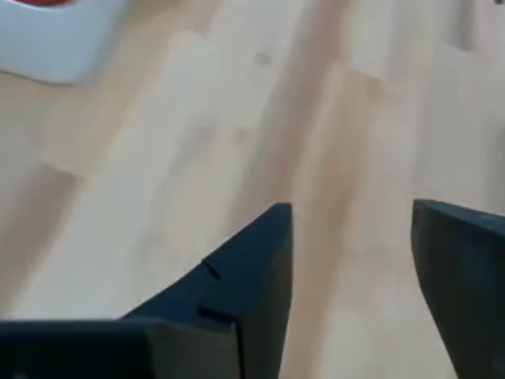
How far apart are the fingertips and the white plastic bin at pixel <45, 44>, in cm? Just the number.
27.1
